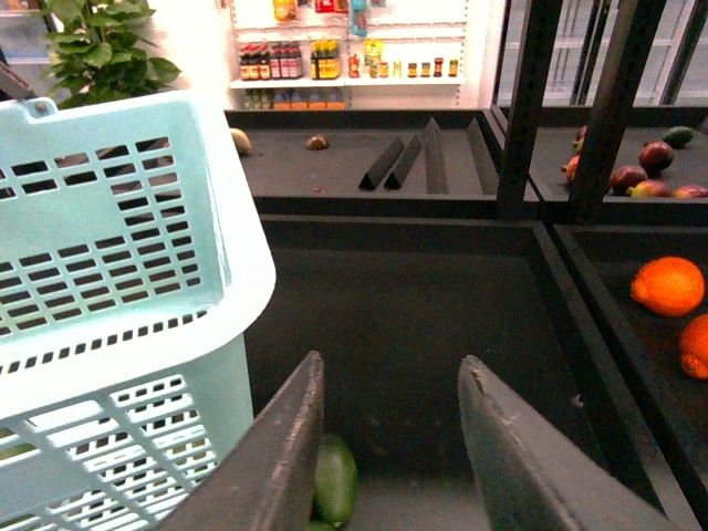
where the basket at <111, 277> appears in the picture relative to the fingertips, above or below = above
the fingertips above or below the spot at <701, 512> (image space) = above
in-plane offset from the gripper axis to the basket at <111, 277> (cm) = left by 23.1, then down by 13.6
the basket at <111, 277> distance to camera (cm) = 40.0
